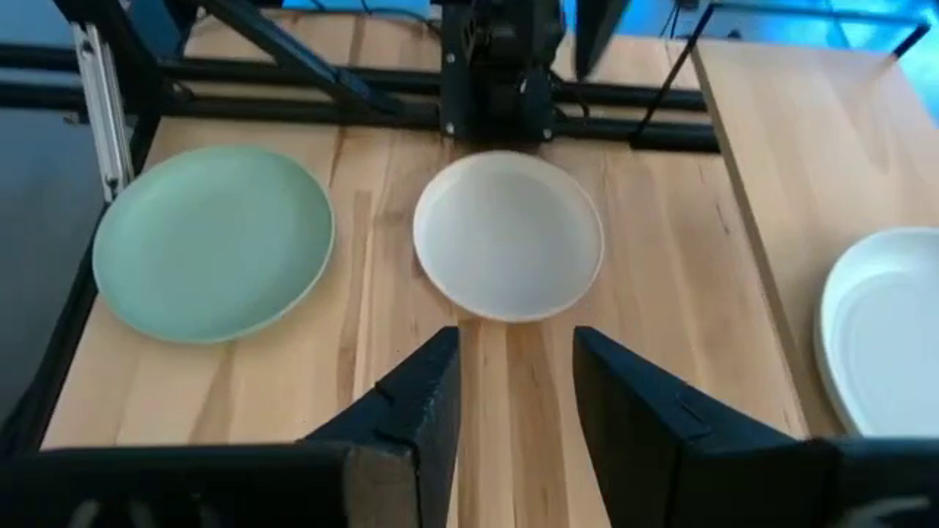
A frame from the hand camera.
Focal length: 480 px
Could you estimate how far the green plate seen at (213, 239) is from the fingertips of the gripper? No need to be exact.
43 cm
Straight-line distance, gripper fingertips to the white plate seen at (506, 220)? No need to be exact.
38 cm
